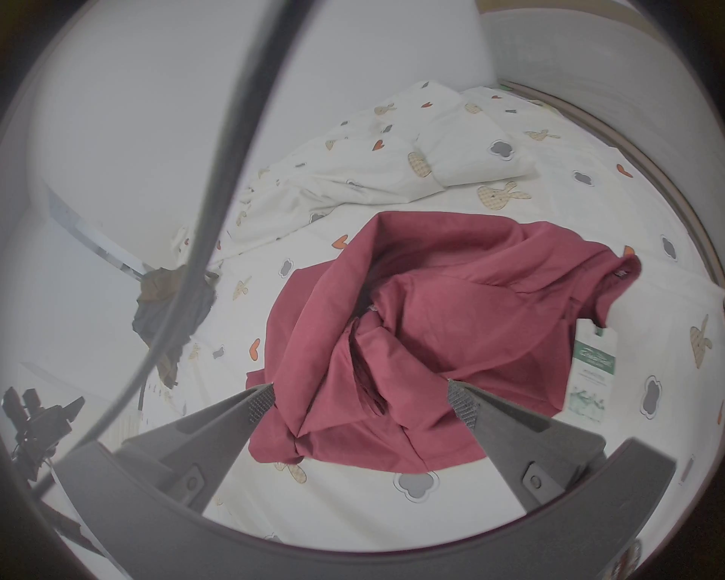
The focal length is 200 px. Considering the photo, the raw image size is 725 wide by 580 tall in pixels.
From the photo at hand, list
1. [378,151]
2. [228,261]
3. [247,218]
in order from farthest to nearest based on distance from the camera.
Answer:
[228,261], [247,218], [378,151]

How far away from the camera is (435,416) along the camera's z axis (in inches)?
5.62

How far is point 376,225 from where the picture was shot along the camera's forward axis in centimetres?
16.3

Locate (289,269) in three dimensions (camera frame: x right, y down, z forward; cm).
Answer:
(-15.8, -4.6, 41.1)

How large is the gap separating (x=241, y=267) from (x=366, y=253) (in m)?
0.53

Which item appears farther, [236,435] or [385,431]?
[385,431]

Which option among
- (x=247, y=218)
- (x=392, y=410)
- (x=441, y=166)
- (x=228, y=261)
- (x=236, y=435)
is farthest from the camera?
(x=228, y=261)

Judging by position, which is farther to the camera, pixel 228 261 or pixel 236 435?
pixel 228 261

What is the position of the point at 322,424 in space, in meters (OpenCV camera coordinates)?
(-0.040, 0.136, 0.173)

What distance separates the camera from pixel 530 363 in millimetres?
145

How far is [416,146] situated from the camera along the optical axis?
31.6 cm

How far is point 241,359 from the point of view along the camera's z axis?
0.35 m

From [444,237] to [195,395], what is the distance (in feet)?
2.11

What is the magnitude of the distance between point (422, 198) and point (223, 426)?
0.38m

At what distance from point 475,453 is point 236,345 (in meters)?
0.46

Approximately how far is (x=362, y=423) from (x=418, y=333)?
0.390 ft

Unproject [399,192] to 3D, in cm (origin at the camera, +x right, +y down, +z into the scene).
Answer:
(6.7, -17.3, 32.2)

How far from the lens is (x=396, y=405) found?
0.15 meters

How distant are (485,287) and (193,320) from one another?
74.7 centimetres

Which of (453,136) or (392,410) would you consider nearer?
(392,410)

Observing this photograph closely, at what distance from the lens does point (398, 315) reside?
0.591 ft

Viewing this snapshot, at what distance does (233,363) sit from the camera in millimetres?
357

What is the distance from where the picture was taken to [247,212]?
0.54 metres
